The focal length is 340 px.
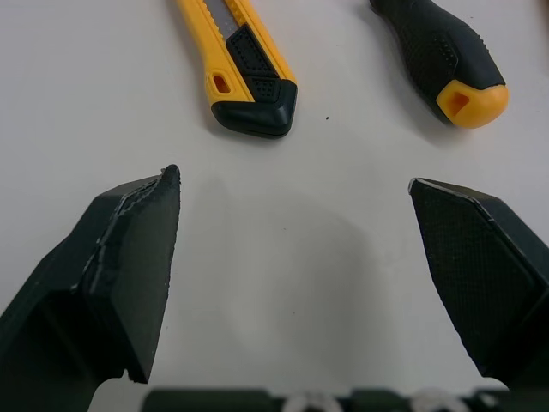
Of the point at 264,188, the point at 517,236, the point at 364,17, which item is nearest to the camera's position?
the point at 517,236

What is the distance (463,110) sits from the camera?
12.9 cm

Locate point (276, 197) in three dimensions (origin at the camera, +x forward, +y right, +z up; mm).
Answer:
(121, 1, 3)

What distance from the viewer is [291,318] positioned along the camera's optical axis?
10.3 cm

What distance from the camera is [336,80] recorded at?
147 mm

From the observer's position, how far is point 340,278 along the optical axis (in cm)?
10.9

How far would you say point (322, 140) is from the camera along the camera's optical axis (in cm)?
13.3

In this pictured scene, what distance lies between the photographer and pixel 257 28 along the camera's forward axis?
0.139 metres

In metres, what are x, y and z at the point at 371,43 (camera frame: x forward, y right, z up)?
(0.155, 0.045, 0.075)

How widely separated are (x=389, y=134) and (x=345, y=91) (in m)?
0.027

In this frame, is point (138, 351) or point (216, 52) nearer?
point (138, 351)

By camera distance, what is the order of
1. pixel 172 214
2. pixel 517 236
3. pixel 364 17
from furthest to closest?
pixel 364 17, pixel 172 214, pixel 517 236

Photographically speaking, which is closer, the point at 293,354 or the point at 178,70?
the point at 293,354

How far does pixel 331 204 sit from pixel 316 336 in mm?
45

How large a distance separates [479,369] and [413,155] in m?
0.084

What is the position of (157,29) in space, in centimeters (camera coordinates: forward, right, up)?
(15.3, -5.4, 8.0)

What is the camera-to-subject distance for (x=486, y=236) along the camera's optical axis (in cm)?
6.6

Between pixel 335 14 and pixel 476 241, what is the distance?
139mm

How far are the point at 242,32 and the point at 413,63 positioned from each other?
0.246ft

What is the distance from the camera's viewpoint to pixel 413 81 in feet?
0.483

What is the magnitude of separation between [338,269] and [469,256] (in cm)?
4.6

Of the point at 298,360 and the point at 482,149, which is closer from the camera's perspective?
the point at 298,360

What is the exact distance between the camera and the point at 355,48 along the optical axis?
15.5 cm
